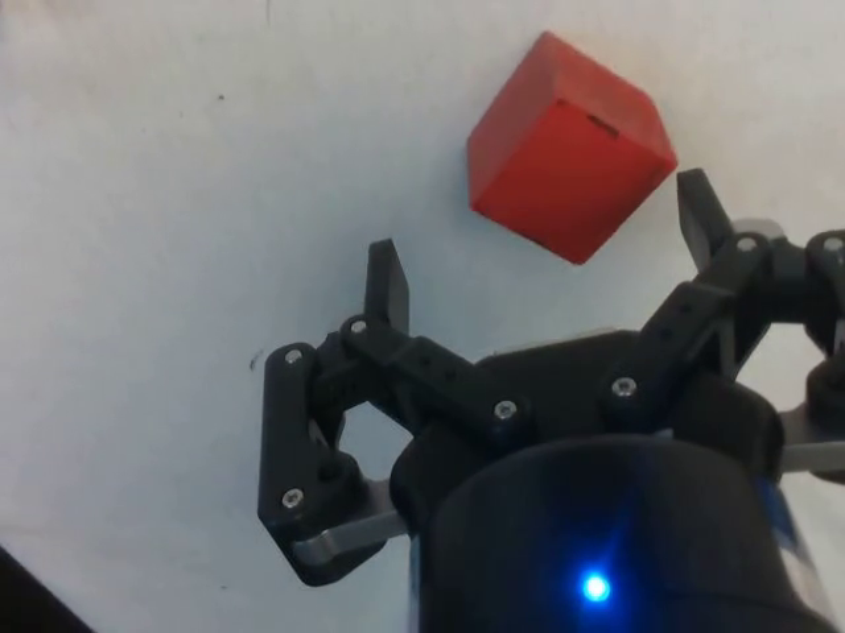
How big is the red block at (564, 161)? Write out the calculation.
Actual size: about 6.7 cm
Edges: (516, 232), (622, 79)
Apparent size = sqrt((622 - 516)^2 + (232 - 79)^2) = 186 px
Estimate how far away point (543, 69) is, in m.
0.26
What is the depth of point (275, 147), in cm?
31.4
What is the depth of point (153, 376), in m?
0.40
